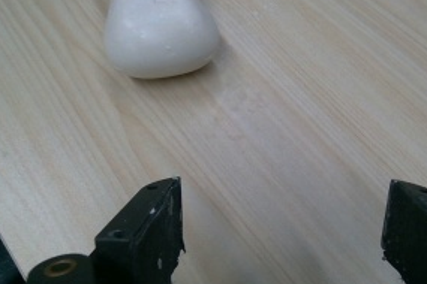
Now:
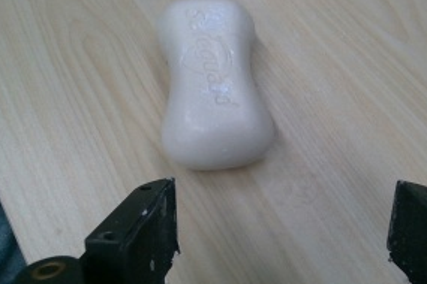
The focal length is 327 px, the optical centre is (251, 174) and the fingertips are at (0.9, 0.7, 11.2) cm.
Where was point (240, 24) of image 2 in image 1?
out of view
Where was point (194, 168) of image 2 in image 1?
[138, 75]
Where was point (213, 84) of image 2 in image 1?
out of view
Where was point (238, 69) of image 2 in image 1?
out of view
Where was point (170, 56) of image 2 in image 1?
out of view
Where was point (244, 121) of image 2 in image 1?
[184, 16]
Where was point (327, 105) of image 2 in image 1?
[274, 19]
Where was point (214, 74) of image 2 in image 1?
out of view
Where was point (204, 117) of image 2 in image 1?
[142, 13]
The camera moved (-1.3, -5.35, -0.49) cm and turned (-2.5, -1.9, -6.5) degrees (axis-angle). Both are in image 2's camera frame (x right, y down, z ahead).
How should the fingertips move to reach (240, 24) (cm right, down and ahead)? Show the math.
In image 1: out of view, so can't triangulate
Estimated depth ≈ 16.2 cm
Right of the camera = (x - centre x) * depth / focal length = (240 - 251) * 16.2 / 327 = -0.5 cm
Down from the camera = (y - centre y) * depth / focal length = (24 - 174) * 16.2 / 327 = -7.4 cm
From the fingertips = (right, down, depth) - fingertips = (-0.5, -7.4, 16.2) - (0.9, 0.7, 11.2) = (-1.4, -8.1, 5.0) cm
Would the fingertips close on that exact spot? no
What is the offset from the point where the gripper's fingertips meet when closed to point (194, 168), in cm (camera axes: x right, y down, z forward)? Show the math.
In image 1: (138, 75)
Lens distortion: small
With the camera's turn undone = (138, 75) rotated by (2.5, 1.9, 6.5) degrees = (161, 49)
Parallax in y = 49 - 168 = -119 px
Pixels from centre = 49 - 174 = -125 px
Depth = (focal length * move down - pixels from centre * move ahead) / parallax = (327 * (-5.35) - (-125) * (-0.49)) / (-119) = (-1749.45 - 61.25) / (-119) = -1810.7 / (-119) = 15.2 cm
Right of the camera = (x - centre x) * depth / focal length = (194 - 251) * 15.2 / 327 = -2.6 cm
Down from the camera = (y - centre y) * depth / focal length = (168 - 174) * 15.2 / 327 = -0.3 cm
From the fingertips = (right, down, depth) - fingertips = (-2.6, -0.3, 15.2) - (0.9, 0.7, 11.2) = (-3.5, -1.0, 4.0) cm
Would the fingertips close on that exact spot? no
